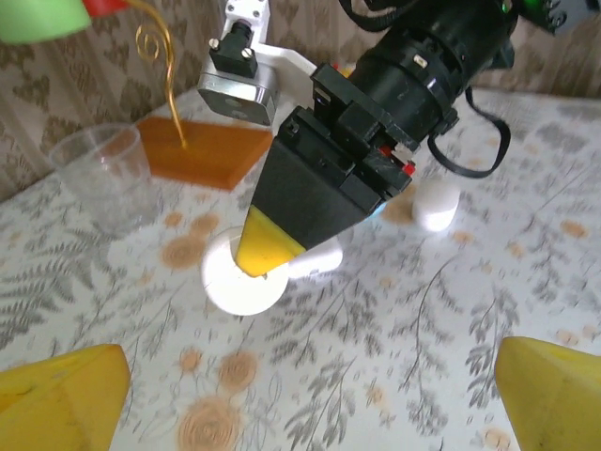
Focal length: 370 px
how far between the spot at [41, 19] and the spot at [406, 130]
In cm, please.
Close to 35.6 cm.

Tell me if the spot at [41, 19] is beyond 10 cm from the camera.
Yes.

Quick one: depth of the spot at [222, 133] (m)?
Roughly 0.502 m.

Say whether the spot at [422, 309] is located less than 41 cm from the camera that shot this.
Yes.

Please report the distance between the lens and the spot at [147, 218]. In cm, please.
Roughly 39.3 cm from the viewpoint.

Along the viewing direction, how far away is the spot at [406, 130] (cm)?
I'd estimate 18.9 cm.

